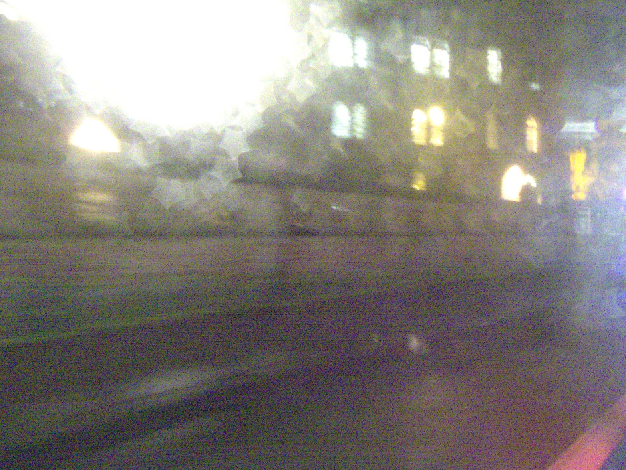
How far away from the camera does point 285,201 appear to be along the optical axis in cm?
696

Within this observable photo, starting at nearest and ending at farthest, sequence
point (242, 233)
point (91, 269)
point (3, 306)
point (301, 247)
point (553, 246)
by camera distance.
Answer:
1. point (3, 306)
2. point (91, 269)
3. point (242, 233)
4. point (301, 247)
5. point (553, 246)

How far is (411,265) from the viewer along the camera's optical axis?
9.18 metres

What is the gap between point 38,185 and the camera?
188 inches

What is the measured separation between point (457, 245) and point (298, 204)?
528 cm

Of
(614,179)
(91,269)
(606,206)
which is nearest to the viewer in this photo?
(91,269)

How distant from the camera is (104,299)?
531 cm

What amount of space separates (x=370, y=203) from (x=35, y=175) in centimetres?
582

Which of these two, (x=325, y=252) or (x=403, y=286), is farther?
(x=403, y=286)

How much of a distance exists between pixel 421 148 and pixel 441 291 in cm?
1620

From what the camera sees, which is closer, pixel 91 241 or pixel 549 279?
pixel 91 241

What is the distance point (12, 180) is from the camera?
4.61 m

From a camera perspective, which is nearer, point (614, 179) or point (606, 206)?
point (606, 206)

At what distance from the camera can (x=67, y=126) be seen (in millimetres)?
18517

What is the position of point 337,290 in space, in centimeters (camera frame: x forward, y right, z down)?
(781, 48, 105)

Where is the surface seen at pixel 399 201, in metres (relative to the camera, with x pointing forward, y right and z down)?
(8.95, 1.96, -0.73)

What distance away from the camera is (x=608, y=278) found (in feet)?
38.0

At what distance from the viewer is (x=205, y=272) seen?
20.2 ft

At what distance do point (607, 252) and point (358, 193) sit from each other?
23.8 metres

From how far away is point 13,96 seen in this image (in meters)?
4.60

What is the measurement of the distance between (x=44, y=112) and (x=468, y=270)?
9.97m

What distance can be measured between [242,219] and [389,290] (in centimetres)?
358

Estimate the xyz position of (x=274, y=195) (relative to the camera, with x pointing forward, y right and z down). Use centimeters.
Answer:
(686, -66, -65)
